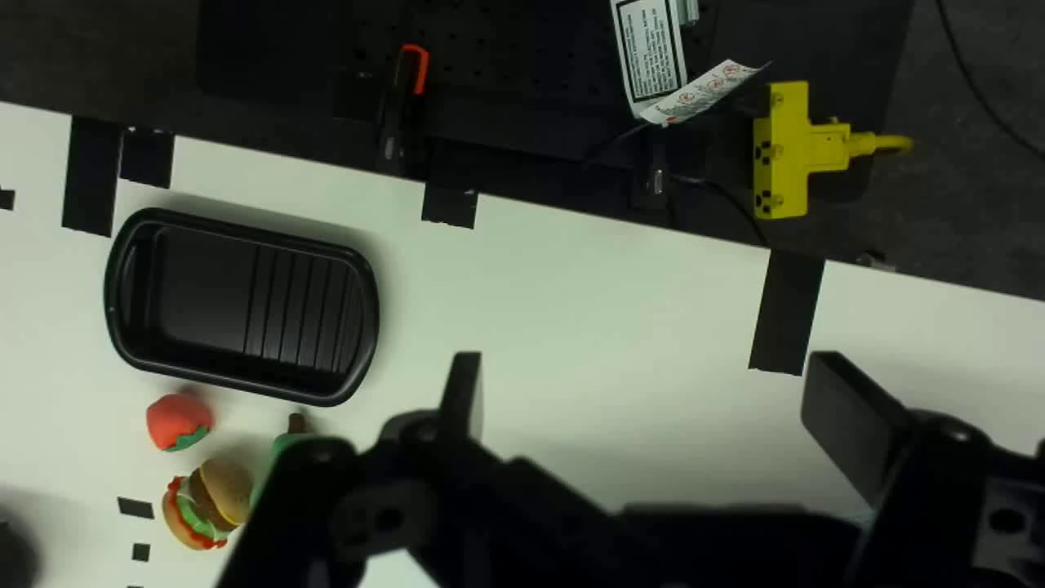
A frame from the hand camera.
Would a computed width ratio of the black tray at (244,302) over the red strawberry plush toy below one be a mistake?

yes

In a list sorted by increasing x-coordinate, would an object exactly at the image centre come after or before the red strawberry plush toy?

after

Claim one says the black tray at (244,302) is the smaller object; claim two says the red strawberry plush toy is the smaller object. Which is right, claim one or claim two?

claim two

